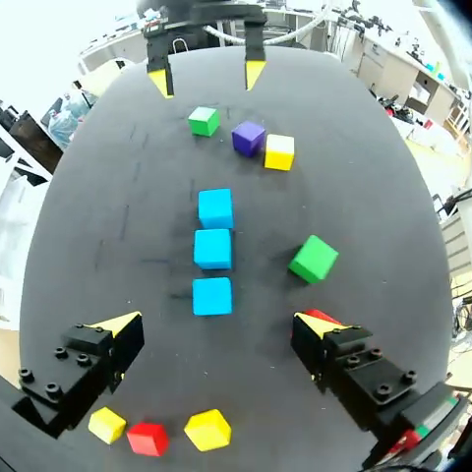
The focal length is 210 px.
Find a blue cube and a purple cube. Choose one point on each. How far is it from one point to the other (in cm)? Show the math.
Blue cube: pixel (212, 297), depth ≈ 16.6 cm
Purple cube: pixel (248, 137), depth ≈ 22.0 cm
Difference across the image ≈ 17.3 cm
Depth difference = 22.0 - 16.6 = 5.4 cm
Total distance = √(difference across the image² + depth difference²) = √(17.3² + 5.4²) = 18.1 cm
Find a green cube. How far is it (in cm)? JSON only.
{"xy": [316, 258], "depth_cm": 16.6}
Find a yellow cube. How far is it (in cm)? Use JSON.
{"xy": [280, 147], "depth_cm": 20.9}
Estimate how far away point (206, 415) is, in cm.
14.7
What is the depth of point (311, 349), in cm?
7.8
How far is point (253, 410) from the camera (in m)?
0.150
